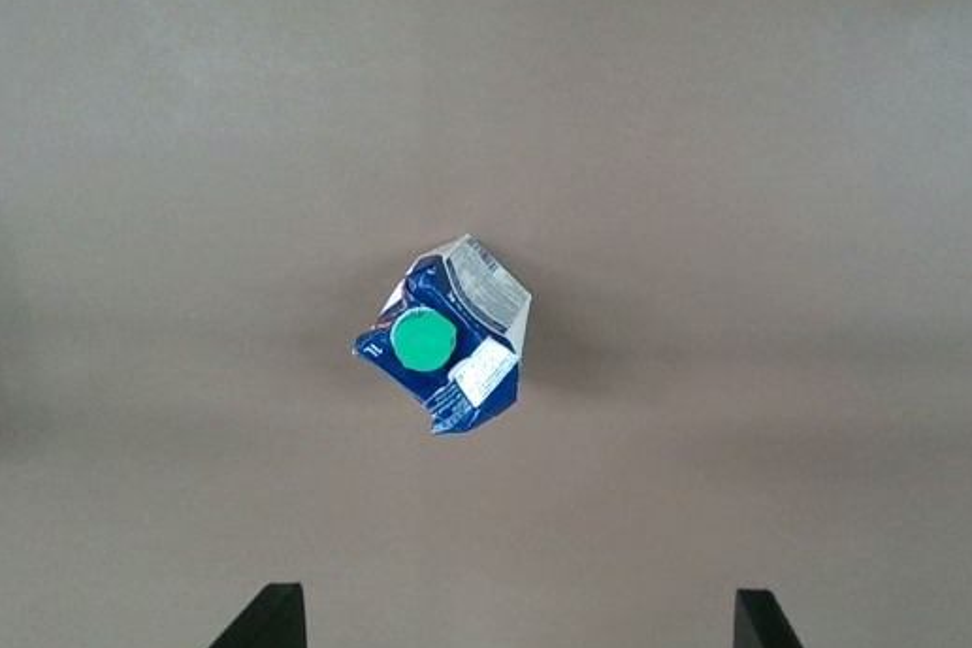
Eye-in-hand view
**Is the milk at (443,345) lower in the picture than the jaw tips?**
no

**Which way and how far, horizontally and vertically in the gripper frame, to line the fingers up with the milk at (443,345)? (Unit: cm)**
left by 5.6 centimetres; up by 3.2 centimetres

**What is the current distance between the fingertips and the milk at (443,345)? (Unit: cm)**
23.5 centimetres

